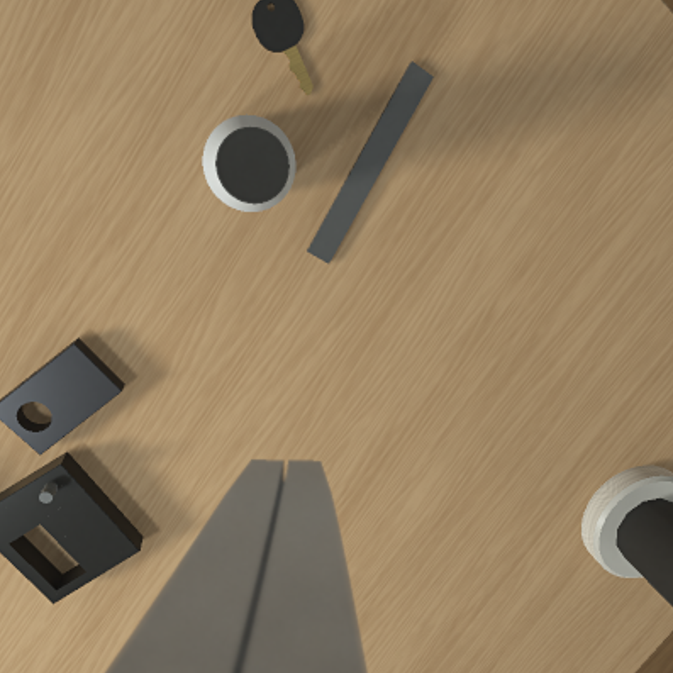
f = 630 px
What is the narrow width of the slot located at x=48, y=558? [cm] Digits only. 2.3
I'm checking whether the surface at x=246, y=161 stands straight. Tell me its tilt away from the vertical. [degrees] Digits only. 90
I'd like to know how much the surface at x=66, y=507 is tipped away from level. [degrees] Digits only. 0
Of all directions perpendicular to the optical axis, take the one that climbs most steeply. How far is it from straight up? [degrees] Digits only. 72
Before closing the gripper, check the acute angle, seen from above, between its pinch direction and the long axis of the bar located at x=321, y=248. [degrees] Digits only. 61
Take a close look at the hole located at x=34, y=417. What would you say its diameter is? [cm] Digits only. 1.9
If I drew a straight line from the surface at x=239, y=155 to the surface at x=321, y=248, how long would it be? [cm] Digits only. 12.2
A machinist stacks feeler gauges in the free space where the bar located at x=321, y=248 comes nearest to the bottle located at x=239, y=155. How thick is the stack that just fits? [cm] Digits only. 3.3
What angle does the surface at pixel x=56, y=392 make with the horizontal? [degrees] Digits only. 0
